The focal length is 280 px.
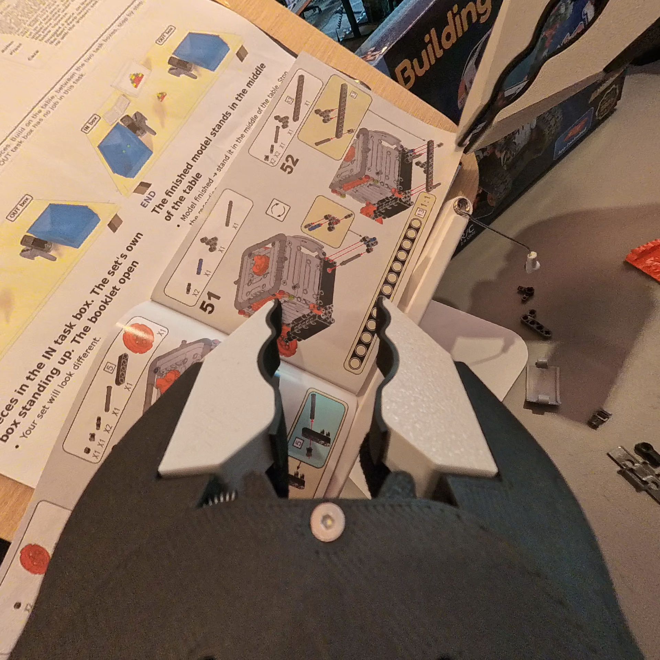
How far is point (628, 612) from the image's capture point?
181mm

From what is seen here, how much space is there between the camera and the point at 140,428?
0.070m

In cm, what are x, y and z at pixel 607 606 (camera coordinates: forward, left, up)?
(4.3, -4.3, -4.3)

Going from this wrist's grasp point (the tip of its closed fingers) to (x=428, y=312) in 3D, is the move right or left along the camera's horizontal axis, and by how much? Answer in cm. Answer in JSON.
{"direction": "right", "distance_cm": 12.2}

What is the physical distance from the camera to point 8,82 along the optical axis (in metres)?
0.162

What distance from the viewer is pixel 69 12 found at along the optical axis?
176 mm

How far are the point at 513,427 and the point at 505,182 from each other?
354 mm

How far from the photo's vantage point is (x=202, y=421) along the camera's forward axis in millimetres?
72

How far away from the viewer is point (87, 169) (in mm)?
152

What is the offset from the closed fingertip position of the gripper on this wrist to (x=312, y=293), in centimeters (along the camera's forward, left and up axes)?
(0.5, 1.0, 0.5)

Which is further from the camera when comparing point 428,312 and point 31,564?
point 428,312

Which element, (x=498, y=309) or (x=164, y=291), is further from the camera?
(x=498, y=309)

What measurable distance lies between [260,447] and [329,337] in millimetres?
90

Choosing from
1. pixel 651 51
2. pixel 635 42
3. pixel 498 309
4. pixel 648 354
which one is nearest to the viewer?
pixel 635 42

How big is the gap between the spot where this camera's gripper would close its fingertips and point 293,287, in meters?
0.023

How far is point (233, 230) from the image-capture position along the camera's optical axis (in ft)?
0.515

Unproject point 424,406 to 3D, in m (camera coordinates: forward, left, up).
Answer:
(0.076, -0.026, -0.021)

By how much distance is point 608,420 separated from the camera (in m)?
0.224

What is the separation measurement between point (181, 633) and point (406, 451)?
0.049 meters

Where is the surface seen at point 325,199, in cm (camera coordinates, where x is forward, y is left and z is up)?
(16.7, 0.3, 7.9)

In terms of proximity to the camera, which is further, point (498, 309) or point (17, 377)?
point (498, 309)

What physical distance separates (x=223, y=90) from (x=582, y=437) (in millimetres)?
365

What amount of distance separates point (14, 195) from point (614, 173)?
513mm

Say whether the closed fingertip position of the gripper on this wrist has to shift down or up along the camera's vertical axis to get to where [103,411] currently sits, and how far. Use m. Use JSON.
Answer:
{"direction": "down", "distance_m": 0.053}

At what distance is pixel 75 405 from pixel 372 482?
0.257 metres

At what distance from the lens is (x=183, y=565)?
44 mm

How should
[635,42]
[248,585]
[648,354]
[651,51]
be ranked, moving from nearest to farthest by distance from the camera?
[248,585] → [635,42] → [648,354] → [651,51]
